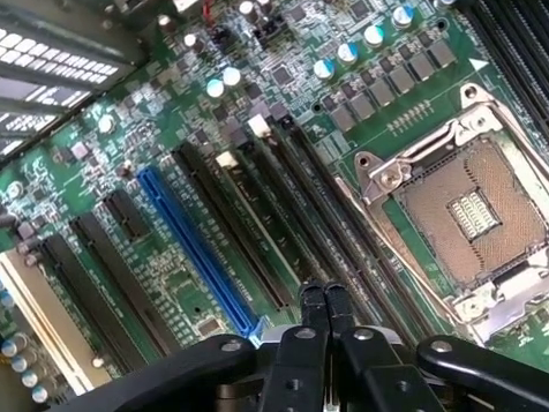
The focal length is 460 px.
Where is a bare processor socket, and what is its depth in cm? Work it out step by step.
Location: (475, 218)
Edge pixels: (423, 135), (539, 298)
Span in the image = √((539 − 423)² + (298 − 135)²) = 200 px
Real span ≈ 8.6 cm
Depth = focal length × real span ÷ span in the image = 460 × 8.6 ÷ 200 = 19.8 cm
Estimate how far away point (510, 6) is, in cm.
19.7
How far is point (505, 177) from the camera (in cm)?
20.2
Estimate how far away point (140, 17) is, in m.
0.205
